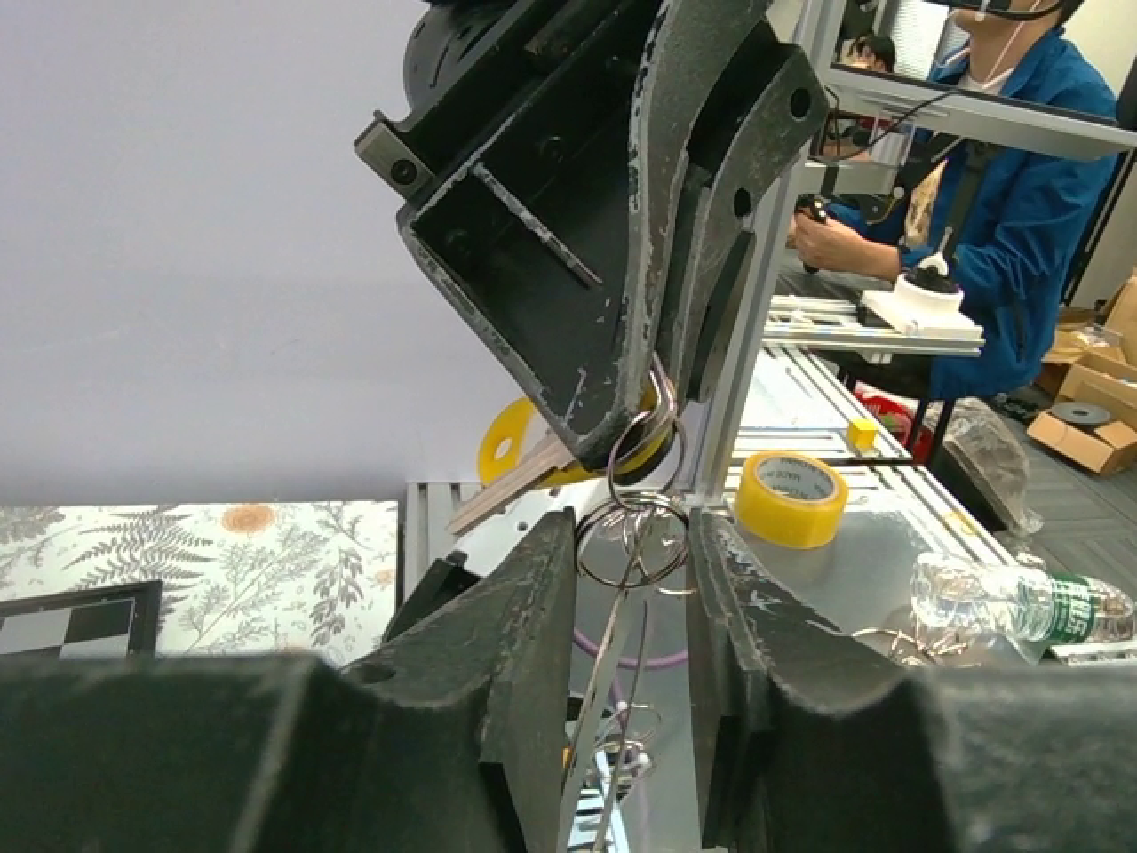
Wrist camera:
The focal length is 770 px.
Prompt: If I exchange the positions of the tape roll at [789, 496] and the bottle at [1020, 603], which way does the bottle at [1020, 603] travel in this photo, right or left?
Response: left

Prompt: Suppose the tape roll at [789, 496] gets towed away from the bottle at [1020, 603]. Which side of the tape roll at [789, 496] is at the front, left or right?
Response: left

